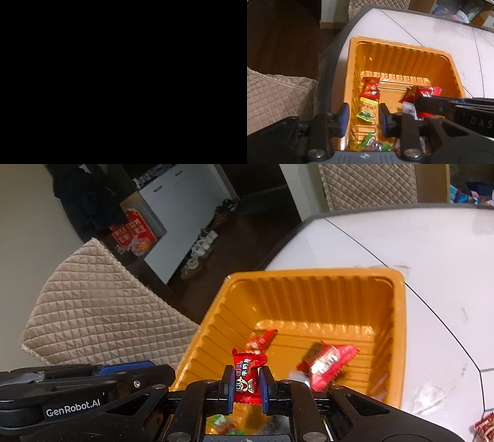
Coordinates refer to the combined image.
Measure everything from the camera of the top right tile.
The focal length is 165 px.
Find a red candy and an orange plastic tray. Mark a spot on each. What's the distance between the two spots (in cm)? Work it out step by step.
Red candy: at (371, 88), depth: about 28.9 cm
Orange plastic tray: at (400, 44), depth: about 30.3 cm
Gap in the image plane: about 9.7 cm
Depth gap = 30.3 - 28.9 = 1.4 cm
Straight-line distance = sqrt(gap in the image plane^2 + depth gap^2) = sqrt(9.7^2 + 1.4^2) = 9.8 cm
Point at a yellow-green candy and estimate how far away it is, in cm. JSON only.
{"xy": [368, 109], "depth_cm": 26.7}
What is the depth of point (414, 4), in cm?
120.9
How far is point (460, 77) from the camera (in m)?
0.377
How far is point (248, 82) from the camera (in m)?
0.586
